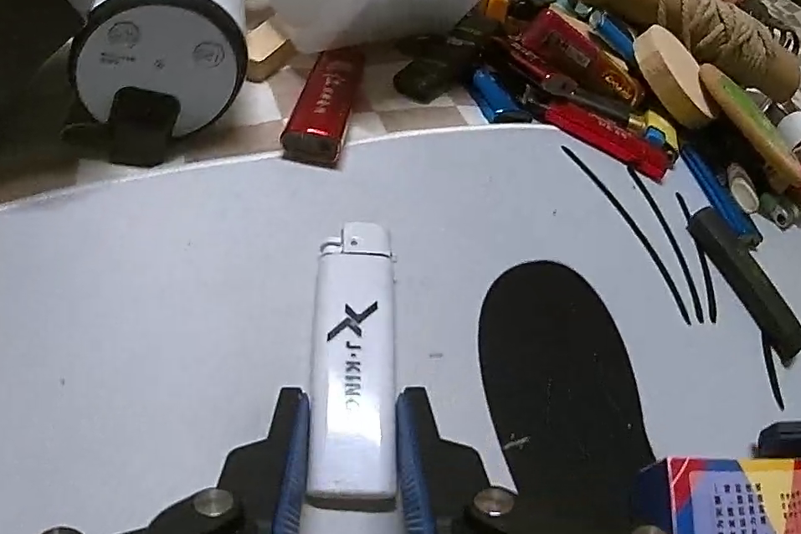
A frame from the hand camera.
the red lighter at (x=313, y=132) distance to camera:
7 inches
